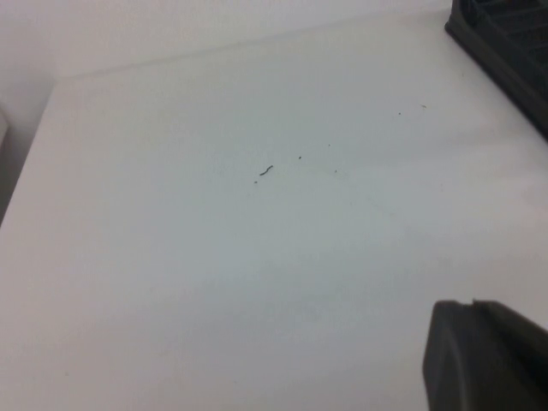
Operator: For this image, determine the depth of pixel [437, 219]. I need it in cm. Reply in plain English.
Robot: The depth of pixel [437, 219] is 34.4 cm.
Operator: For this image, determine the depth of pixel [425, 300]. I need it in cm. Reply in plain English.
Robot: The depth of pixel [425, 300] is 30.0 cm.
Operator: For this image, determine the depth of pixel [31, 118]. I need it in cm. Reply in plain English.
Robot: The depth of pixel [31, 118] is 53.5 cm.
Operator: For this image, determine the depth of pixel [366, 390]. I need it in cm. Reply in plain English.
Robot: The depth of pixel [366, 390] is 26.2 cm.
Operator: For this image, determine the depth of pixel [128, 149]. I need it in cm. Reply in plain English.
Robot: The depth of pixel [128, 149] is 44.1 cm.
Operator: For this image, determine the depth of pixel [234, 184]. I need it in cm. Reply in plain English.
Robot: The depth of pixel [234, 184] is 38.9 cm.
